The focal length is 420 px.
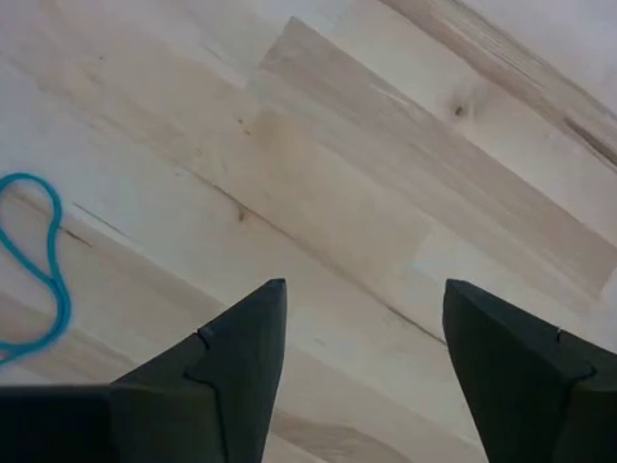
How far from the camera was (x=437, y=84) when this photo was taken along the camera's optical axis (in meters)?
0.205

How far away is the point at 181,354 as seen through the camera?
68mm

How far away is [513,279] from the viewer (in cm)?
21.5

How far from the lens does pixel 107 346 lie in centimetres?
19.9

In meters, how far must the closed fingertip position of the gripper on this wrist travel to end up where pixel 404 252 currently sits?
0.106

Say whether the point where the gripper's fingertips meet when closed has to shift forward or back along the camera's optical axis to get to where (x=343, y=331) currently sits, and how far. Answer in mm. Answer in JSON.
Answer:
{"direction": "forward", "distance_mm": 100}

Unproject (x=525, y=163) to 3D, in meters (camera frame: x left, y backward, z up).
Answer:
(-0.114, -0.211, 0.035)

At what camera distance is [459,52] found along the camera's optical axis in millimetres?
205

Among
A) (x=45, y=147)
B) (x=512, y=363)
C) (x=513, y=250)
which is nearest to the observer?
(x=512, y=363)

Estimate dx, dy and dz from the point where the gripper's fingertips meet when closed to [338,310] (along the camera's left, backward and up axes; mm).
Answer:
(2, -99, -21)

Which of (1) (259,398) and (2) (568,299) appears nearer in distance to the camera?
(1) (259,398)

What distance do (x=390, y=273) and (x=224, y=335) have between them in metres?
0.146

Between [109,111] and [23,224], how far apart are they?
63 mm

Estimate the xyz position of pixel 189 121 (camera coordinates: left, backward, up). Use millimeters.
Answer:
(54, -196, 51)

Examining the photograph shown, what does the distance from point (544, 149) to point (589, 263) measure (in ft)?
0.221

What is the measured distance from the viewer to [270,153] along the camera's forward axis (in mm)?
200

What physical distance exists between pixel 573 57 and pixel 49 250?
275 millimetres

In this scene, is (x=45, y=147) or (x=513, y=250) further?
(x=513, y=250)

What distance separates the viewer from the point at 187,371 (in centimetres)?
6.2

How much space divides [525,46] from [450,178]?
79 mm

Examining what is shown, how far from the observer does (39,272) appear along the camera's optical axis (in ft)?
0.637

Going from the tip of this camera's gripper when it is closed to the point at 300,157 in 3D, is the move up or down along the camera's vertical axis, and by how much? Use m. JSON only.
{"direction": "up", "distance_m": 0.054}

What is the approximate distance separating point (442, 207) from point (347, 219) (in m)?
0.050

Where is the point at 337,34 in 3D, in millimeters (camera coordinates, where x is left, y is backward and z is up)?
(-14, -199, 95)

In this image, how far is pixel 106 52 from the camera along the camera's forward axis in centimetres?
19.1

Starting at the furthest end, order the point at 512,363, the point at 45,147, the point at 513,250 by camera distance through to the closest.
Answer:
the point at 513,250 → the point at 45,147 → the point at 512,363

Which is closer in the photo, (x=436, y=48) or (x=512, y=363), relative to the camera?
(x=512, y=363)
